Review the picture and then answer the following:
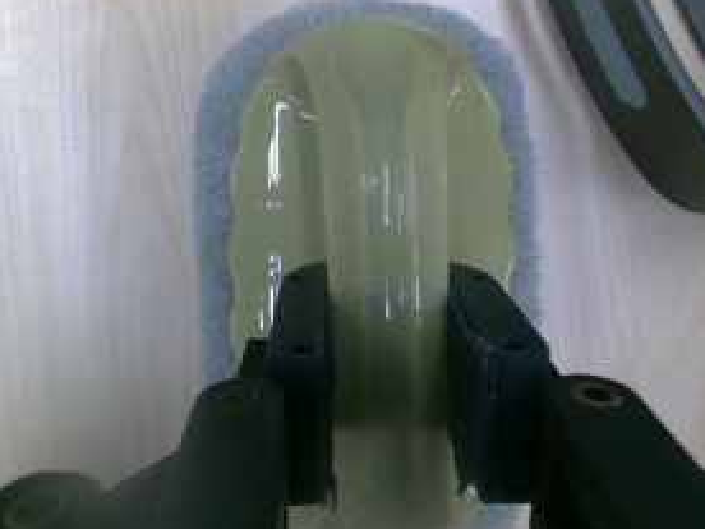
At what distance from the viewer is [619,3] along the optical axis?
0.138 meters

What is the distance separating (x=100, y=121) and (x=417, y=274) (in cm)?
13.2

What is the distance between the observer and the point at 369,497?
0.301 feet

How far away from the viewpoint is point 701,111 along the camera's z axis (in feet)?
0.438

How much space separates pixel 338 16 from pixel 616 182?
0.329ft

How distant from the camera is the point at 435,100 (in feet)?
0.314

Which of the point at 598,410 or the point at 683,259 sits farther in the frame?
the point at 683,259

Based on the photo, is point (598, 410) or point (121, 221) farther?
point (121, 221)

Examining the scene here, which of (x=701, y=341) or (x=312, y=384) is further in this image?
(x=701, y=341)

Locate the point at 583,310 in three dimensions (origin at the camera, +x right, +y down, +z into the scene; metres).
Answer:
(0.074, 0.015, 0.180)

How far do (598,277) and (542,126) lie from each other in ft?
0.167

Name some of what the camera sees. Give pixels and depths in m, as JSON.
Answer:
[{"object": "sponge scrubber", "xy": [374, 200], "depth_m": 0.092}]

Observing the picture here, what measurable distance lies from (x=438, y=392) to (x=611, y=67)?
0.114 m

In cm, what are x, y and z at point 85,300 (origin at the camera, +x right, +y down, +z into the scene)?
(-8.8, 1.2, 18.0)

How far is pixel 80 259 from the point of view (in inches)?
7.03

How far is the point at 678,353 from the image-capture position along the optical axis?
0.594 feet

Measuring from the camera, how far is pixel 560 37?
17.2cm

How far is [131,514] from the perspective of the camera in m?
0.061
